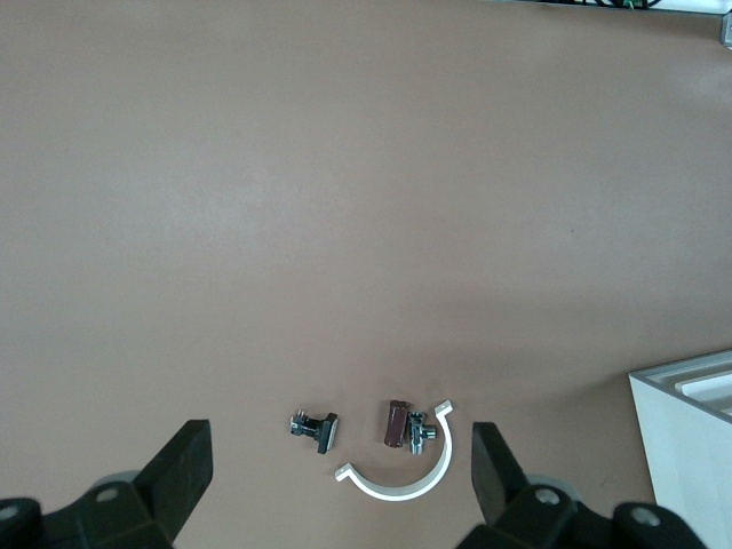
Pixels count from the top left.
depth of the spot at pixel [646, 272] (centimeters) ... 64.4
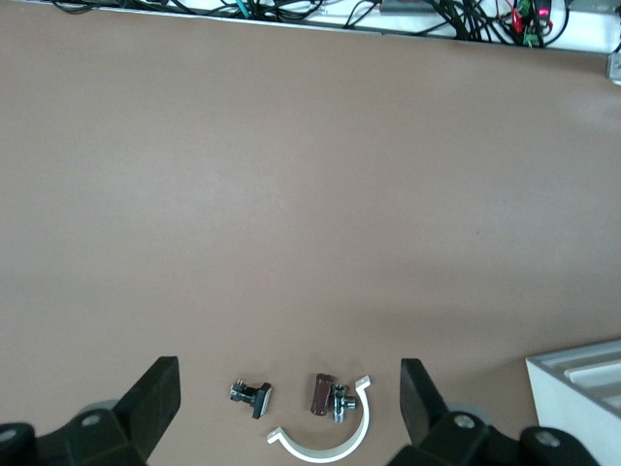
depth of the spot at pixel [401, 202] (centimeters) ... 63.4
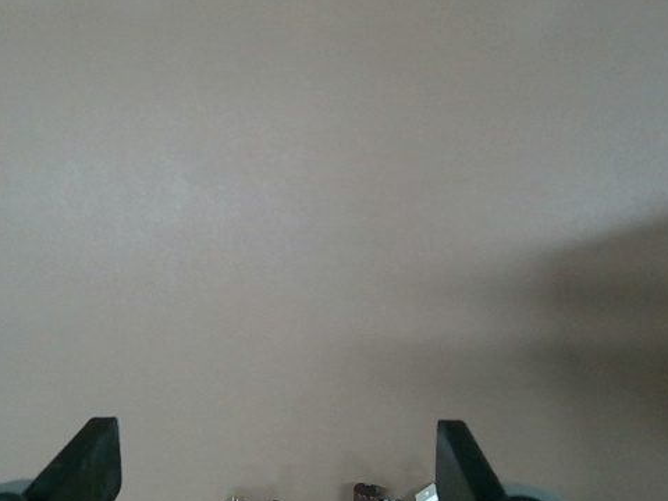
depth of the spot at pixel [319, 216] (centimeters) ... 58.8
